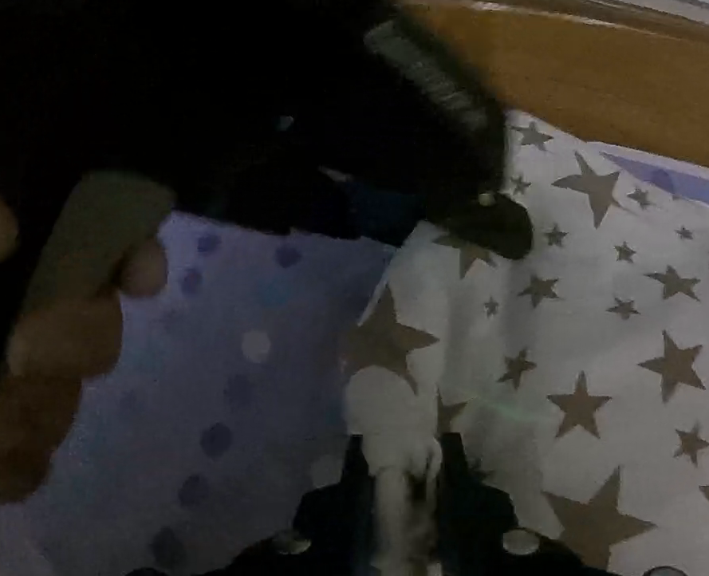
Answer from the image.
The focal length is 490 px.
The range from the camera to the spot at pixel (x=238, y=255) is 20.2cm.
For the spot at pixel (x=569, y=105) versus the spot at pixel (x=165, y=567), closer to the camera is the spot at pixel (x=165, y=567).
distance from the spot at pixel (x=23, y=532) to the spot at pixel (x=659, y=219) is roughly 27.0cm
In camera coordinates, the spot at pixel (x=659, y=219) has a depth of 15.9cm.
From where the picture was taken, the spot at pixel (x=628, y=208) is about 16.2cm away.
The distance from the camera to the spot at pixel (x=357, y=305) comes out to 17.8cm.
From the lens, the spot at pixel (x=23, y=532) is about 13.6cm away.
